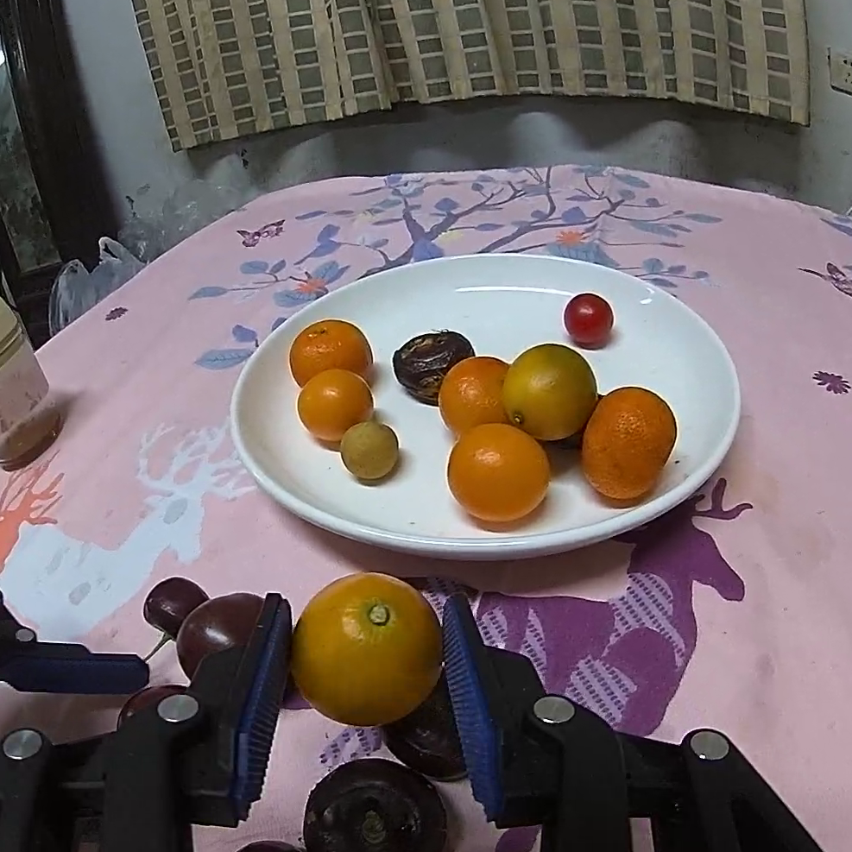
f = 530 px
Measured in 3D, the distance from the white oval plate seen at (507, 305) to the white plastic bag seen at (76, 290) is 1.196 metres.
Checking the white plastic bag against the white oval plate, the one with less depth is the white oval plate.
